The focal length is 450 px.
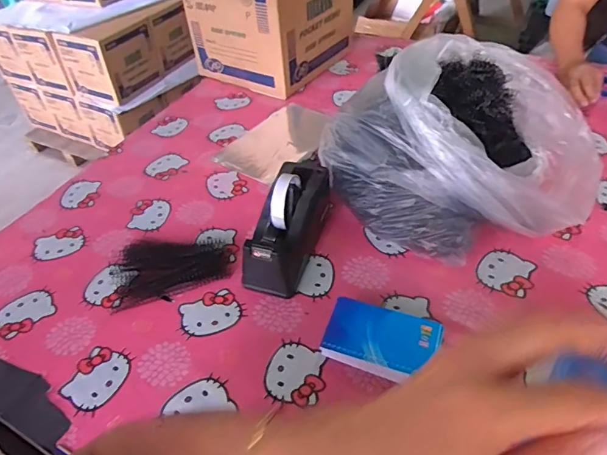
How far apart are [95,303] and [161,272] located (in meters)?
0.105

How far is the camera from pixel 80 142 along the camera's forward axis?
8.467 ft

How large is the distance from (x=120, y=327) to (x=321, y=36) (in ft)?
2.739

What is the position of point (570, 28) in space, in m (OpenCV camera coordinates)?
(0.649, -0.485, 1.129)

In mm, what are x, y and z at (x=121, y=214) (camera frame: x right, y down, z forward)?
(-329, -24, 809)

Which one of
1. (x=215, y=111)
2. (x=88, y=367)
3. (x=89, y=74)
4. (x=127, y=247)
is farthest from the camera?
(x=89, y=74)

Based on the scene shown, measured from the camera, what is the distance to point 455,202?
67.5 centimetres

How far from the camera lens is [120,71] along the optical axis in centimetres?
215.1

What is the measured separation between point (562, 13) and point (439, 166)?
791 millimetres

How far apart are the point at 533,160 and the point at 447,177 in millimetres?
161

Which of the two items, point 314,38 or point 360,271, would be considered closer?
point 360,271

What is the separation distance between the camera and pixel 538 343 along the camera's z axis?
0.702ft

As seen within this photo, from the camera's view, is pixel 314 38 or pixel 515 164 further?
pixel 314 38

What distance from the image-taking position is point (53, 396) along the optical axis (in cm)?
55.6

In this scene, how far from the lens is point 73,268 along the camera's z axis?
0.724 meters

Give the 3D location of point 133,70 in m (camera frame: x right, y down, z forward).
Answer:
(-0.853, -0.789, 2.247)

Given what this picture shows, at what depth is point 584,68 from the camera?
97.8 cm

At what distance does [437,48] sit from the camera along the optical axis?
75.3 cm

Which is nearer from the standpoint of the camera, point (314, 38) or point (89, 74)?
point (314, 38)

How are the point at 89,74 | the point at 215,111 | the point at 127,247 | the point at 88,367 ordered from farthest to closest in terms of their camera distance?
the point at 89,74, the point at 215,111, the point at 127,247, the point at 88,367

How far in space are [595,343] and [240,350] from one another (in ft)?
1.483

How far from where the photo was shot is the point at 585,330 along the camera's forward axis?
21.5 cm

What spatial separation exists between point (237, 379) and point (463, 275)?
34.8cm
